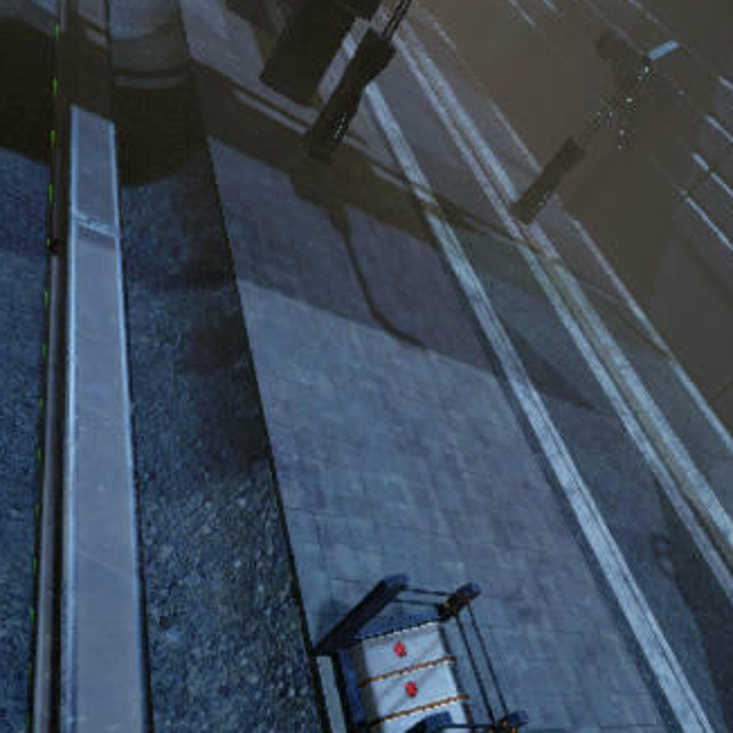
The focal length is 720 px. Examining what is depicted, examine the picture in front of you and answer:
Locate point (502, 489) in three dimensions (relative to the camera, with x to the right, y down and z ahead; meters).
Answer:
(2.00, 1.83, 10.22)

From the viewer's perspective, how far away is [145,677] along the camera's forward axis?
572cm

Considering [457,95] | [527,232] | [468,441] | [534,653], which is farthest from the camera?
[457,95]

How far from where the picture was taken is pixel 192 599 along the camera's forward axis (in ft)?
23.2

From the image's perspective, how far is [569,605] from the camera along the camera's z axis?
29.7 ft

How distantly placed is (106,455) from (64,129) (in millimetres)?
7152

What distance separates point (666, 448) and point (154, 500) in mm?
11541

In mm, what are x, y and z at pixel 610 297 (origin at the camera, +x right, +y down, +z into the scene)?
(7298, -1902, 21382)

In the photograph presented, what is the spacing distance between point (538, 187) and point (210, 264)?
501 inches

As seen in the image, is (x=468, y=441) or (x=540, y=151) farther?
(x=540, y=151)

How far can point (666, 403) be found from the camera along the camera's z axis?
1751 cm

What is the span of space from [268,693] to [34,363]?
476cm

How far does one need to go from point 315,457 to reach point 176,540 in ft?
5.96

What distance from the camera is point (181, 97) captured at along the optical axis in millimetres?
14435

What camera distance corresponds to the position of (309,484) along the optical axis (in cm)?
799

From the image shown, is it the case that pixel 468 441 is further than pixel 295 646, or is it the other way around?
pixel 468 441

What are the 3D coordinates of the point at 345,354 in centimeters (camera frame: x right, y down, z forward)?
(-27, -10, 1046)

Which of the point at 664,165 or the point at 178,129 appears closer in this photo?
the point at 178,129

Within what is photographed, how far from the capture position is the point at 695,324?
20895 mm

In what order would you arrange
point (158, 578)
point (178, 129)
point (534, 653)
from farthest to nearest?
point (178, 129) → point (534, 653) → point (158, 578)

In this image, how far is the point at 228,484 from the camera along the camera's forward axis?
806cm

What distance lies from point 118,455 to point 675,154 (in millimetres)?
21407

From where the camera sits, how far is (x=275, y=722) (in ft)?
20.0
